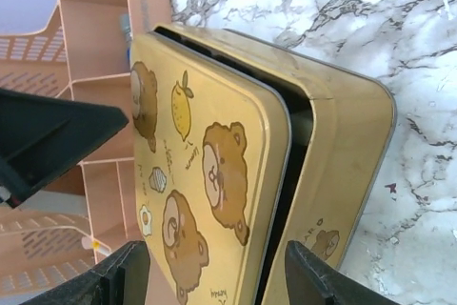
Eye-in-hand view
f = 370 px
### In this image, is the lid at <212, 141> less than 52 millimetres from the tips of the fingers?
no

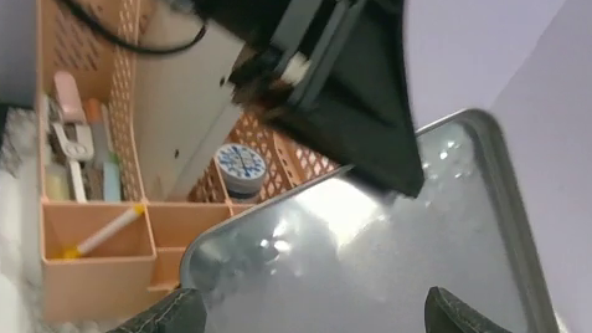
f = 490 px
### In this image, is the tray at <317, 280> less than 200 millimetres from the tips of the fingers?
yes

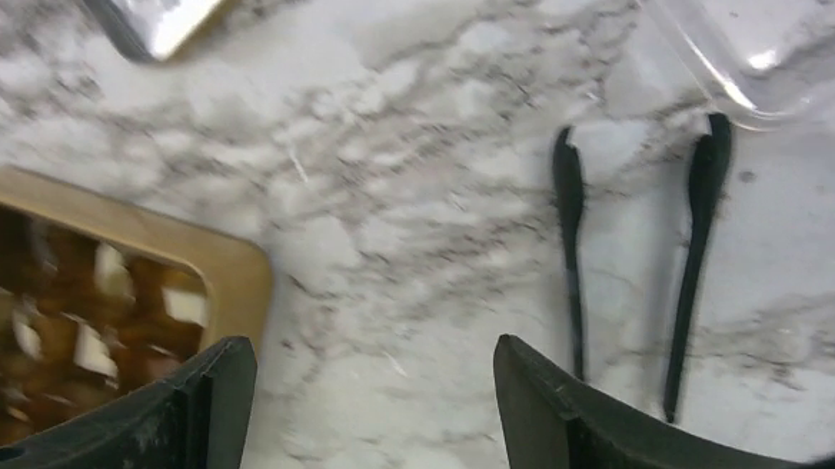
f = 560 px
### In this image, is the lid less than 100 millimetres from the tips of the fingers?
no

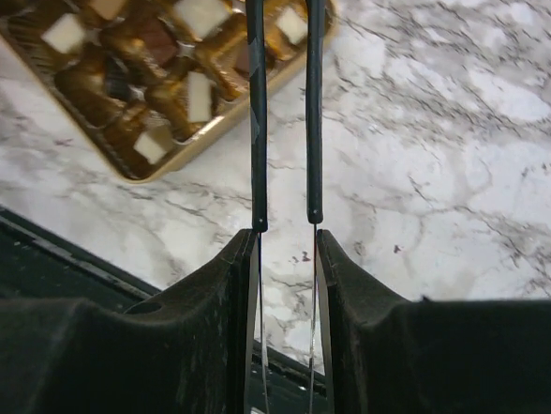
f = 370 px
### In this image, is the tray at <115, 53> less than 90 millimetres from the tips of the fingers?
no

